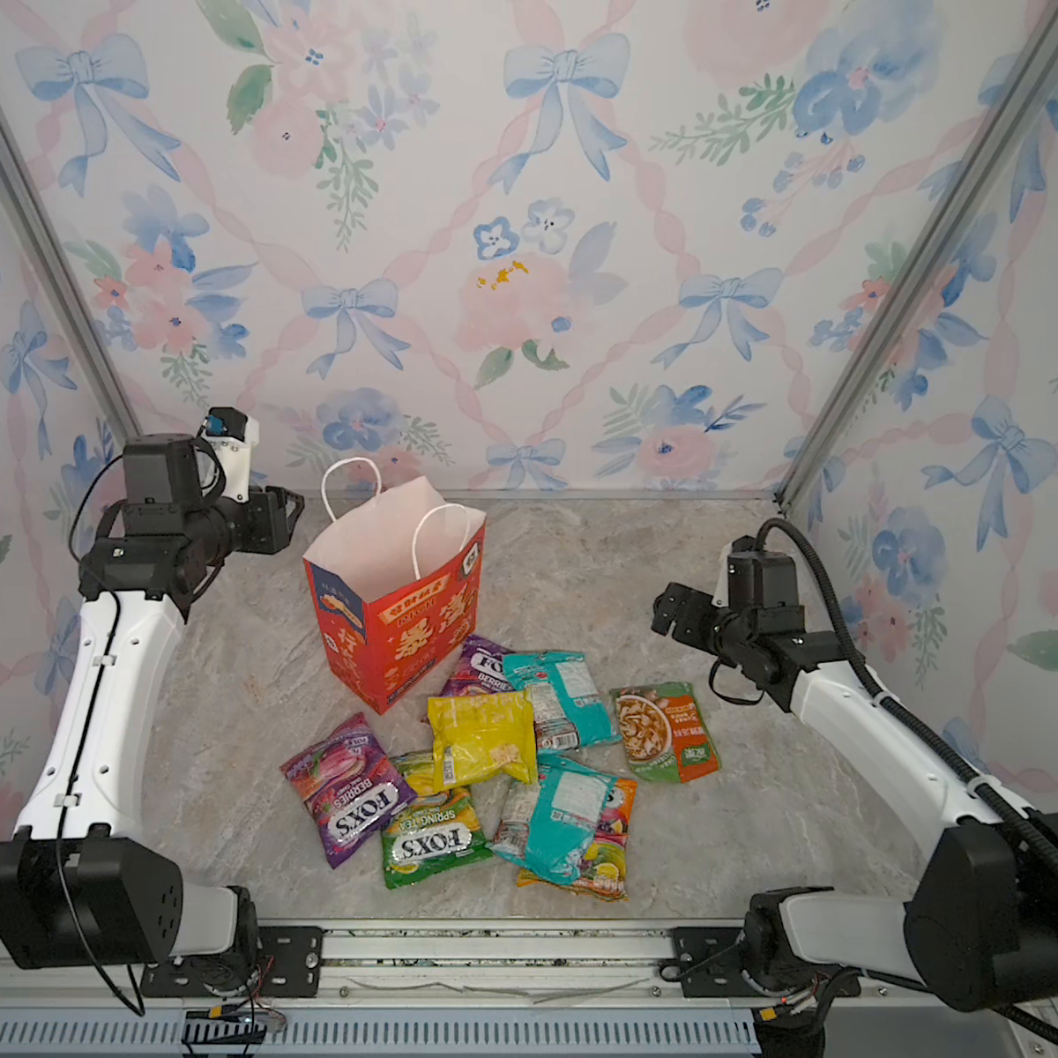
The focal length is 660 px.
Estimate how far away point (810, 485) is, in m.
1.21
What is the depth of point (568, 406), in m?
1.13
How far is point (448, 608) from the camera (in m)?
0.88
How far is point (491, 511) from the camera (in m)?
1.21
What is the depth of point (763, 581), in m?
0.66
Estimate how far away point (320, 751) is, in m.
0.89
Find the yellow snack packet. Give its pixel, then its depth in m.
(475, 736), 0.872 m
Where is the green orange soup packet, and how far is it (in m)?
(661, 731), 0.933 m
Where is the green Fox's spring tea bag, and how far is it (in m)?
(432, 834), 0.824 m
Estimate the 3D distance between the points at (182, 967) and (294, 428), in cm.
80.7
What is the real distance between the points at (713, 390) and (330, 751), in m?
0.84
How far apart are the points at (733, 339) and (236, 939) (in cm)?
104.9
